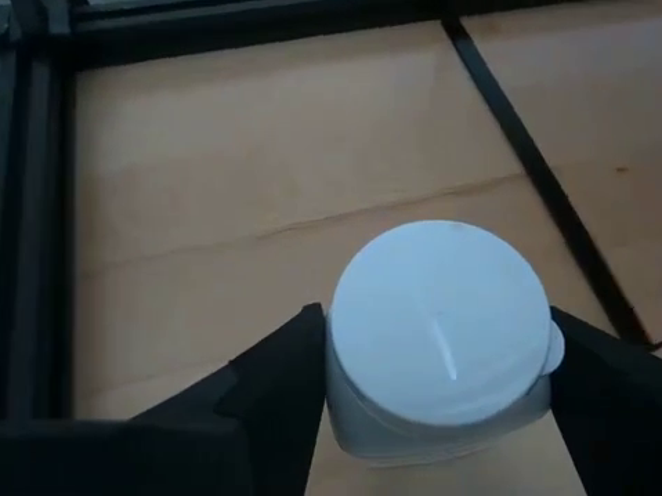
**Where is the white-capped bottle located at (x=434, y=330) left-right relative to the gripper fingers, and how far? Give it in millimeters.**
3 mm to the left

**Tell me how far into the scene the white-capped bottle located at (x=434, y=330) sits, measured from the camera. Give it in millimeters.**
78 mm

